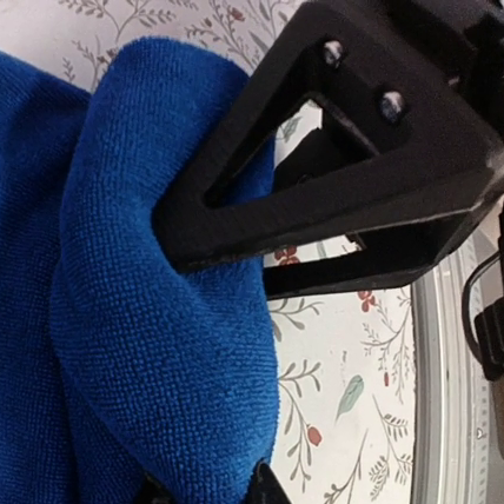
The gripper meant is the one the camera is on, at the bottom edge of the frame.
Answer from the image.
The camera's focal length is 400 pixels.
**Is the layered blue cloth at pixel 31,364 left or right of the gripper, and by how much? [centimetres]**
4.8 to the left

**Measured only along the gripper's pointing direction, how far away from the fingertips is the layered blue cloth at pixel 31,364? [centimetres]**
1.7

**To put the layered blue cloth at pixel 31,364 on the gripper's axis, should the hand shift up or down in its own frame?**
up

